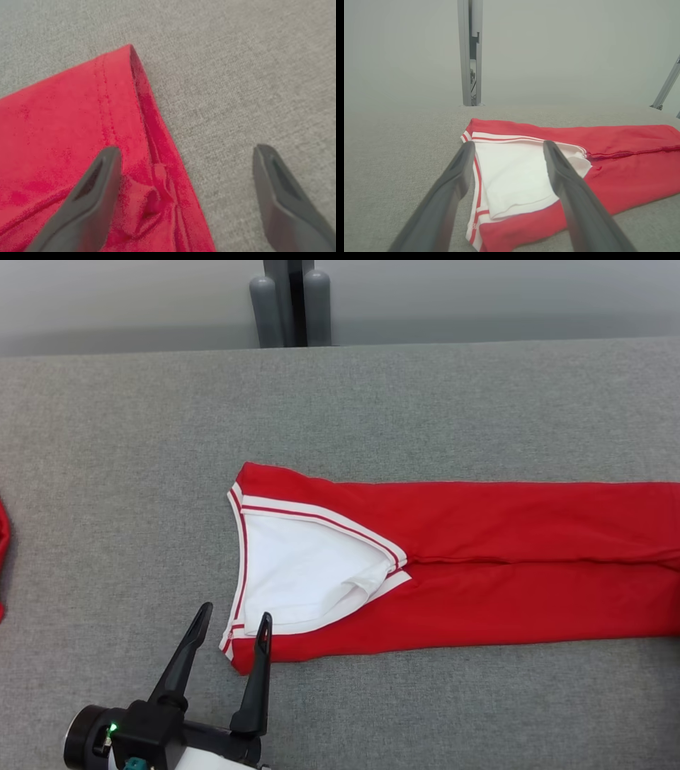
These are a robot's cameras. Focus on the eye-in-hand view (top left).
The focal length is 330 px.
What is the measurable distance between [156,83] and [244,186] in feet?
0.216

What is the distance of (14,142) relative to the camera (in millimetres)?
141

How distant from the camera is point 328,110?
0.122 meters

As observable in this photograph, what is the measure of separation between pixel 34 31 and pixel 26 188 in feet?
0.416

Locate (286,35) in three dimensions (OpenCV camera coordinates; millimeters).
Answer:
(55, -42, 150)

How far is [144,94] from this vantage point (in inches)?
5.79

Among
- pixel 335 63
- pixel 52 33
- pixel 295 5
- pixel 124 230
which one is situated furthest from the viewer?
pixel 52 33

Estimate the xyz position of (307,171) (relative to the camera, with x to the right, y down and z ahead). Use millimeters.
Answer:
(48, 16, 111)

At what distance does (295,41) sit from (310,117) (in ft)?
0.141

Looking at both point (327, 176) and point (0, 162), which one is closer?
point (327, 176)

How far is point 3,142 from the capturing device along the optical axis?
0.142 m

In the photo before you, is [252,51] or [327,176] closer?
[327,176]

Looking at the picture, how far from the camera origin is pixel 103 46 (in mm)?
182

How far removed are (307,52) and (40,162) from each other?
0.122 m

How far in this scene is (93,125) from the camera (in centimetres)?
13.6

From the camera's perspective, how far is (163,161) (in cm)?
12.7

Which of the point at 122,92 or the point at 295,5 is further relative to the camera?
the point at 295,5

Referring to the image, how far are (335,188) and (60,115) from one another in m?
0.111

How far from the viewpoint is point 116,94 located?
139 mm

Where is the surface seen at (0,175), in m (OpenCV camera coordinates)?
(-0.067, 0.020, 0.135)

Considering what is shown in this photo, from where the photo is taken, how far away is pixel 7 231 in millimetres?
119

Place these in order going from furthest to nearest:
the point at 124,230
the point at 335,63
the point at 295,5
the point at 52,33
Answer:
the point at 52,33 > the point at 295,5 > the point at 335,63 > the point at 124,230
